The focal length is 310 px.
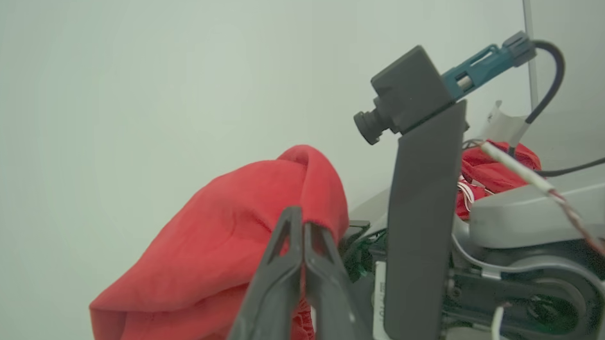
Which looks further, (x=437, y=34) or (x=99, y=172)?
(x=437, y=34)

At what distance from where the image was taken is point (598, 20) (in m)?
1.236

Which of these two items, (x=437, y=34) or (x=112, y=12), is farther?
(x=437, y=34)

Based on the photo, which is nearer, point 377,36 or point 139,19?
point 139,19

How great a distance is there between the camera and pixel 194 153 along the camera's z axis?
61.3cm

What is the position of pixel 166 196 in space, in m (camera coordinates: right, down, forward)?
(-0.255, 0.051, 0.581)

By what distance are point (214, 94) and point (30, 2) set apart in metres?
0.301

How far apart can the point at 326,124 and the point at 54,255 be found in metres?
0.620

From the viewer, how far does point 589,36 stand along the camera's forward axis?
4.169ft

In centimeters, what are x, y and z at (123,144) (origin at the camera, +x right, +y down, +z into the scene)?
(-30.7, -4.5, 53.8)

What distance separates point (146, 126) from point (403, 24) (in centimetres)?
77.7

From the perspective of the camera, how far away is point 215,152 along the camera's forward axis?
25.07 inches

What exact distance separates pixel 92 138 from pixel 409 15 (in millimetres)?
903

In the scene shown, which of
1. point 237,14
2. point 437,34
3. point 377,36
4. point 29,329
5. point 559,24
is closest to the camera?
point 29,329

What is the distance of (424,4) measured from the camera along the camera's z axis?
1.011 m

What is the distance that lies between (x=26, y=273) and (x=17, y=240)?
54mm

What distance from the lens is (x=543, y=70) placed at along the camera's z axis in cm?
131.0

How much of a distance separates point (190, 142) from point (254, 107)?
158 mm

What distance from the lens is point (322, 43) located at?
0.784 meters

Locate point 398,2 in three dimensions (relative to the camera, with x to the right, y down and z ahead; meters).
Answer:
(0.274, -0.473, 0.937)

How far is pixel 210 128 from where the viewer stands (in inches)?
24.76

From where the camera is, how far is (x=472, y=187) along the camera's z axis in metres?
0.551

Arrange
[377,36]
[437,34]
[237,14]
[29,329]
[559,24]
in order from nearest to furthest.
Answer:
[29,329], [237,14], [377,36], [437,34], [559,24]
